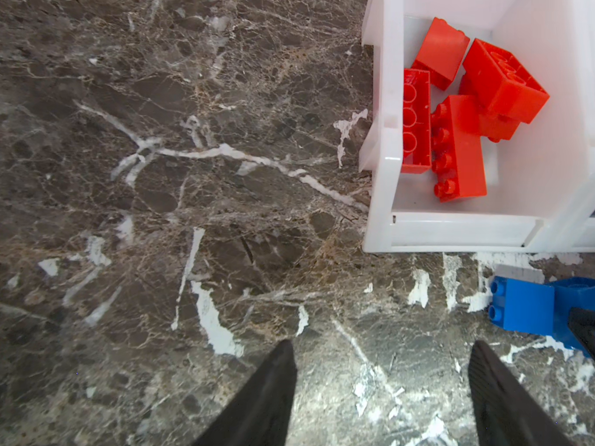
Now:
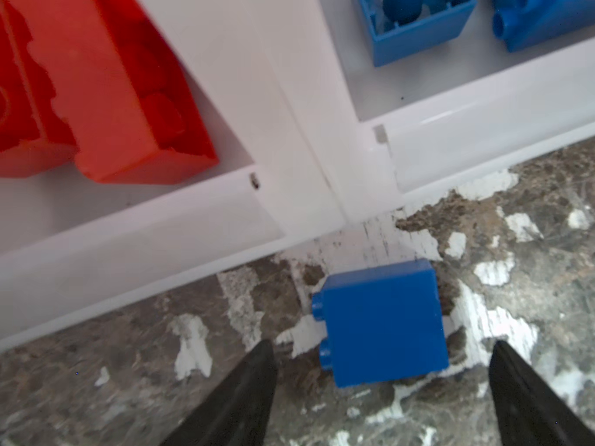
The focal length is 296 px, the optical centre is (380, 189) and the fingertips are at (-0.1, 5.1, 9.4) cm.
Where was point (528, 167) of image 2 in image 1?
[586, 257]
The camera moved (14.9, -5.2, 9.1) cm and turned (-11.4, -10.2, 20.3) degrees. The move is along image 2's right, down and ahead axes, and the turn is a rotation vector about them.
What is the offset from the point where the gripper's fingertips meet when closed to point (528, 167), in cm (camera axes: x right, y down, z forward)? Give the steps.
Same point in image 1: (586, 257)
Lens distortion: small
Corrected for the turn = (586, 257) rotated by (11.4, 10.2, -20.3) degrees = (678, 107)
Parallax in x = 678 - 528 = 150 px
Pixels from centre = 678 - 380 = 298 px
Depth = (focal length × move right - pixels from centre × move ahead) / parallax = (296 × 14.9 - 298 × 9.1) / 150 = (4410.4 - 2711.8) / 150 = 1698.6 / 150 = 11.3 cm
Right of the camera = (x - centre x) × depth / focal length = (528 - 380) × 11.3 / 296 = 5.7 cm
Down from the camera = (y - centre y) × depth / focal length = (167 - 189) × 11.3 / 296 = -0.8 cm
From the fingertips = (right, down, depth) - fingertips = (5.7, -0.8, 11.3) - (-0.1, 5.1, 9.4) = (5.8, -5.9, 1.9) cm
Between the fingers? no
